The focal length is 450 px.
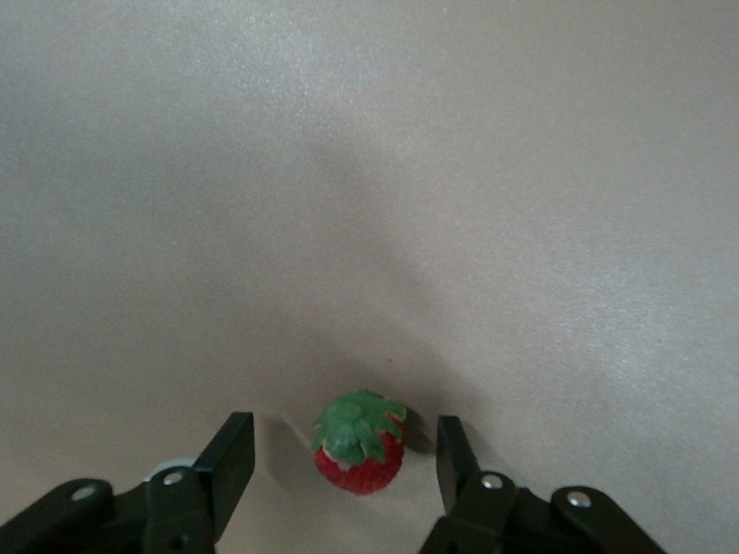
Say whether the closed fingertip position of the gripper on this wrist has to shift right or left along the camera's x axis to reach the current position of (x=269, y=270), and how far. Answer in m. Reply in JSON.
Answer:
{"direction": "left", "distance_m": 0.026}

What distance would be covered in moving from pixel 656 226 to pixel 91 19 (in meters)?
0.203

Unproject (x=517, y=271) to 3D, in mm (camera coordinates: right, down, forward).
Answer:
(47, -3, 146)

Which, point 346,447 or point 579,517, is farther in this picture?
point 346,447

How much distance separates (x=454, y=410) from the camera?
152 mm

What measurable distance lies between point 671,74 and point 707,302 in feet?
0.236

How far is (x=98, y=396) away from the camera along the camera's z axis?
0.167 m

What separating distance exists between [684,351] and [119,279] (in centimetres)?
19.5

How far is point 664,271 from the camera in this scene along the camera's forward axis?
0.141m

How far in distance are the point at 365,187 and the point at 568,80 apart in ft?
0.237

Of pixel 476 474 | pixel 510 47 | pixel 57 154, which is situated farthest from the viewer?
pixel 57 154

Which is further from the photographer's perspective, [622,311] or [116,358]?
[116,358]

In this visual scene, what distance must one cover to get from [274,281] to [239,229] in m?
0.022

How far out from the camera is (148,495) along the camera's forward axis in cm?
10.7

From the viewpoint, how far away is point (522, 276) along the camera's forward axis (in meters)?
0.146

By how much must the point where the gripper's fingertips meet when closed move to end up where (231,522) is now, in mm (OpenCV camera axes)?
(-42, 27, 0)

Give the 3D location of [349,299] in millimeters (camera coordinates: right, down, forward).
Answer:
(-8, 6, 153)

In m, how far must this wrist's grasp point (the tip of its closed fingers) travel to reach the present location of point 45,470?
0.117

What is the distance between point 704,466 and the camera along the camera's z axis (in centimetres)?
14.5

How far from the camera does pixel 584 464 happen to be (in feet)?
0.489

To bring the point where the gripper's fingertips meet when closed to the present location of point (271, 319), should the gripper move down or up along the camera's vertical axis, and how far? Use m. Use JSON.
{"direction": "up", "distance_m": 0.049}

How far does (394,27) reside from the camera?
0.144m

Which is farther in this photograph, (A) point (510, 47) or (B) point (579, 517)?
(A) point (510, 47)

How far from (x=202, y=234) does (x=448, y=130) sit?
0.091 meters

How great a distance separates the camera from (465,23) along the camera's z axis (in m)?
0.142

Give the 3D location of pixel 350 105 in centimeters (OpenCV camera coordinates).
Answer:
(-0.8, -5.8, 14.8)

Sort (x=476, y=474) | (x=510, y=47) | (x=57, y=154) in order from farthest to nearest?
(x=57, y=154)
(x=510, y=47)
(x=476, y=474)
